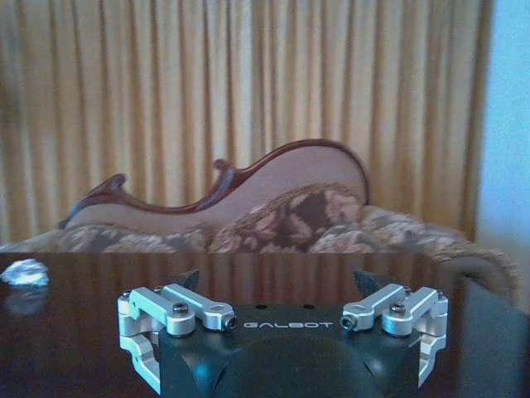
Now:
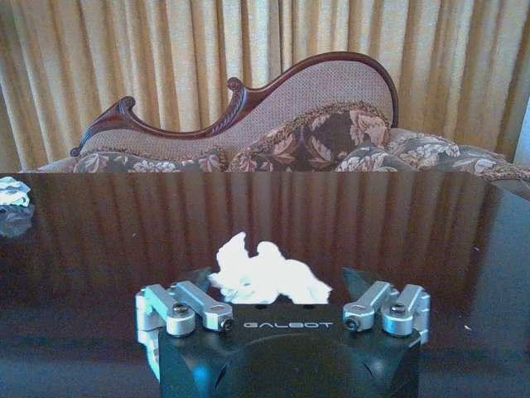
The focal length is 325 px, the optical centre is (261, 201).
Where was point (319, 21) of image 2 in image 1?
[296, 112]
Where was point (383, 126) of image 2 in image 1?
[356, 204]
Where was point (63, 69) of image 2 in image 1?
[58, 147]
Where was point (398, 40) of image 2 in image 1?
[366, 128]
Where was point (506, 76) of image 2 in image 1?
[460, 160]
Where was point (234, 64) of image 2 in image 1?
[220, 147]
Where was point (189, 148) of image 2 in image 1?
[175, 222]
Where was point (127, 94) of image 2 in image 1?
[118, 171]
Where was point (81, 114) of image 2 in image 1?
[71, 188]
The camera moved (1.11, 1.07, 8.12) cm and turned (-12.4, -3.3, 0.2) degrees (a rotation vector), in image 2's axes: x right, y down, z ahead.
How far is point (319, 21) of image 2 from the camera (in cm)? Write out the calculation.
Match in image 1: (296, 112)
Lens distortion: small
With the camera's turn undone = (296, 112) rotated by (12.4, 3.3, -0.2) degrees = (319, 29)
Shift in y = 29 - 21 = 8 px, too small to triangulate
Estimated depth ≈ 199.2 cm
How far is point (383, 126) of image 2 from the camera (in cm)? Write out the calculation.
Match in image 1: (356, 204)
Lens distortion: small
With the camera's turn undone = (356, 204) rotated by (12.4, 3.3, -0.2) degrees = (379, 132)
Shift in y = 132 - 126 = 6 px, too small to triangulate
Estimated depth ≈ 136.5 cm
